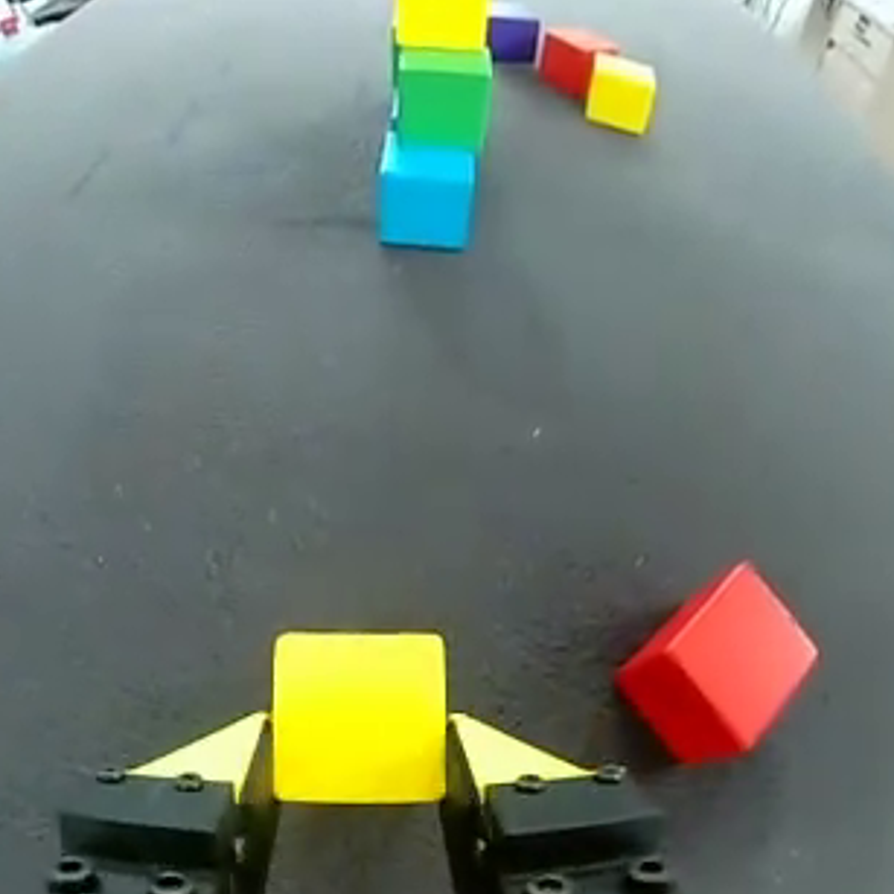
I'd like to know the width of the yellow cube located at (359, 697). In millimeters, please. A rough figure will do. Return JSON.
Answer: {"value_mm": 31}
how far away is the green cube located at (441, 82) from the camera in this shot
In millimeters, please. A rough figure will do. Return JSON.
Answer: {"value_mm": 161}
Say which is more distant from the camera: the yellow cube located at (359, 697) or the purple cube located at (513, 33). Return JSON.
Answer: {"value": "purple cube"}
